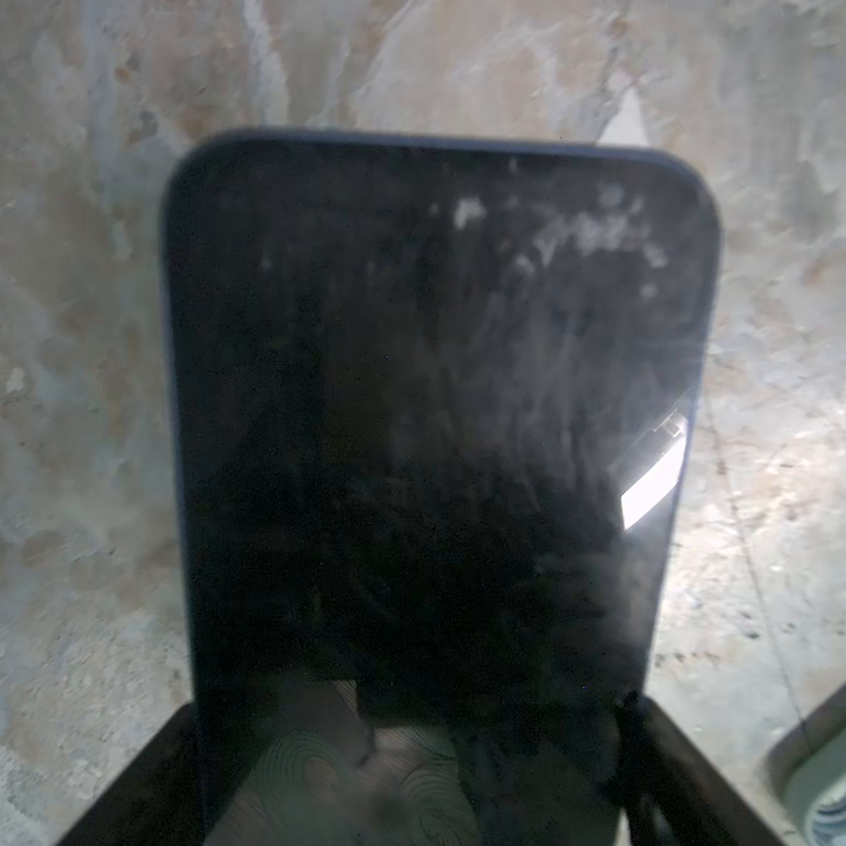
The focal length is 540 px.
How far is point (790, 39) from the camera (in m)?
0.14
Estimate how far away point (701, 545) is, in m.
0.16
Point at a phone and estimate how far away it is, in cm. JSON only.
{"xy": [437, 311], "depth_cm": 6.7}
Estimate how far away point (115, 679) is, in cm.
17.9
